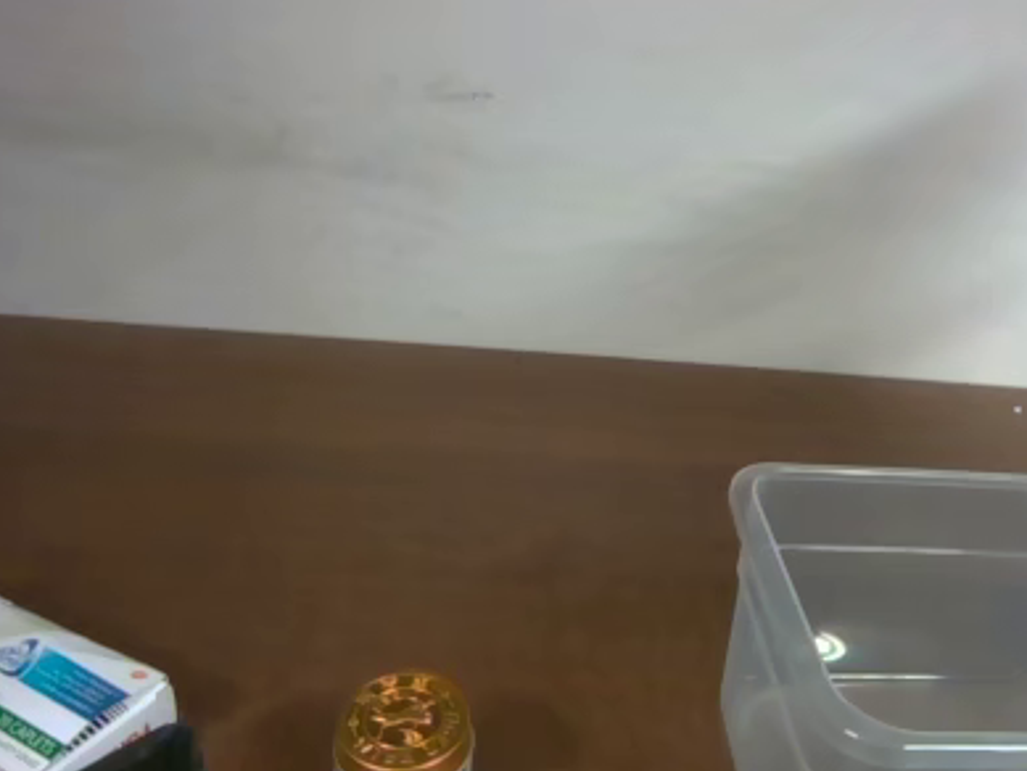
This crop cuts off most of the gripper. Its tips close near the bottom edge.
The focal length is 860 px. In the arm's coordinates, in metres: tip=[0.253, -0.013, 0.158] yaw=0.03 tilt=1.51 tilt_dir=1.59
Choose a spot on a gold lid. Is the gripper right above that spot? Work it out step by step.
Gold lid: at (405, 727)
Going straight down, the gripper lands: below the picture
Offset right in the picture ≈ -0.051 m
Offset up in the picture ≈ 0.111 m
Picture right, in the arm's axes = (cos(yaw), sin(yaw)) = (cos(0.03), sin(0.03)) = (1.000, 0.030)
Picture up, in the arm's axes = (-sin(yaw), cos(yaw)) = (-0.030, 1.000)
Move = offset right × picture right + offset up × picture up = -0.051 × (1.000, 0.030) + 0.111 × (-0.030, 1.000) = (-0.054, 0.109) m
New position = tip + move = (0.253, -0.013) + (-0.054, 0.109) = (0.199, 0.096) m
Length of the move = √((-0.054)² + 0.109²) = 0.122 m
Lined up (within 0.02 m)? 0.122 ≥ 0.02, so no
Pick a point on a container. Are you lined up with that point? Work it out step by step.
Container: at (1004, 598)
Going straight down, the gripper lands: below the picture
Offset right in the picture ≈ 0.167 m
Offset up in the picture ≈ 0.210 m
Picture right, in the arm's axes = (cos(yaw), sin(yaw)) = (cos(0.03), sin(0.03)) = (1.000, 0.030)
Picture up, in the arm's axes = (-sin(yaw), cos(yaw)) = (-0.030, 1.000)
Move = offset right × picture right + offset up × picture up = 0.167 × (1.000, 0.030) + 0.210 × (-0.030, 1.000) = (0.161, 0.215) m
New position = tip + move = (0.253, -0.013) + (0.161, 0.215) = (0.414, 0.202) m
Length of the move = √(0.161² + 0.215²) = 0.269 m
Lined up (within 0.02 m)? 0.269 ≥ 0.02, so no
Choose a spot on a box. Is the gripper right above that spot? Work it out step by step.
Box: at (11, 701)
Going straight down, the gripper lands: below the picture
Offset right in the picture ≈ -0.172 m
Offset up in the picture ≈ 0.121 m
Picture right, in the arm's axes = (cos(yaw), sin(yaw)) = (cos(0.03), sin(0.03)) = (1.000, 0.030)
Picture up, in the arm's axes = (-sin(yaw), cos(yaw)) = (-0.030, 1.000)
Move = offset right × picture right + offset up × picture up = -0.172 × (1.000, 0.030) + 0.121 × (-0.030, 1.000) = (-0.176, 0.116) m
New position = tip + move = (0.253, -0.013) + (-0.176, 0.116) = (0.077, 0.103) m
Length of the move = √((-0.176)² + 0.116²) = 0.211 m
Lined up (within 0.02 m)? 0.211 ≥ 0.02, so no
